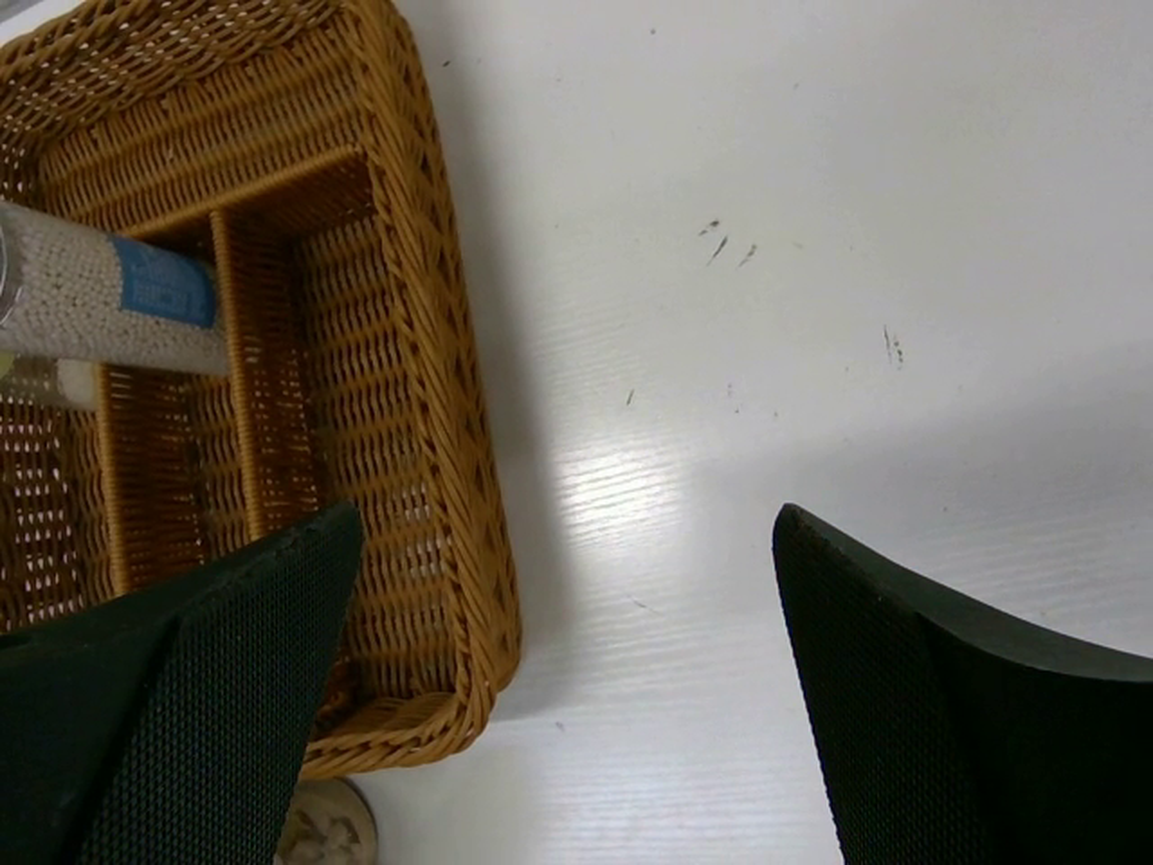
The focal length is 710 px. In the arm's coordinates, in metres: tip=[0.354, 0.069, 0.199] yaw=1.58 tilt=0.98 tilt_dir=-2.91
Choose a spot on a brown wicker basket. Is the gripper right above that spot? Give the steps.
Brown wicker basket: pixel (254, 136)
Going straight down, the gripper lands at: (707, 498)
Gap right in the picture ≈ -0.249 m
Gap up in the picture ≈ 0.199 m
Picture right, in the arm's axes = (cos(yaw), sin(yaw)) = (cos(1.58), sin(1.58)) = (-0.009, 1.000)
Picture up, in the arm's axes = (-sin(yaw), cos(yaw)) = (-1.000, -0.009)
Move = gap right * picture right + gap up * picture up = -0.249 * (-0.009, 1.000) + 0.199 * (-1.000, -0.009) = (-0.197, -0.251) m
New position = tip + move = (0.354, 0.069) + (-0.197, -0.251) = (0.157, -0.182) m
Length of the move = sqrt((-0.197)^2 + (-0.251)^2) = 0.319 m
Lined up (within 0.02 m)? 0.319 >= 0.02, so no
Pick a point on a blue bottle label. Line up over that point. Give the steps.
Blue bottle label: pixel (166, 283)
Going straight down, the gripper lands at: (707, 498)
Gap right in the picture ≈ -0.236 m
Gap up in the picture ≈ 0.097 m
Picture right, in the arm's axes = (cos(yaw), sin(yaw)) = (cos(1.58), sin(1.58)) = (-0.009, 1.000)
Picture up, in the arm's axes = (-sin(yaw), cos(yaw)) = (-1.000, -0.009)
Move = gap right * picture right + gap up * picture up = -0.236 * (-0.009, 1.000) + 0.097 * (-1.000, -0.009) = (-0.095, -0.237) m
New position = tip + move = (0.354, 0.069) + (-0.095, -0.237) = (0.259, -0.168) m
Length of the move = sqrt((-0.095)^2 + (-0.237)^2) = 0.255 m
Lined up before moving (within 0.02 m)? 0.255 >= 0.02, so no
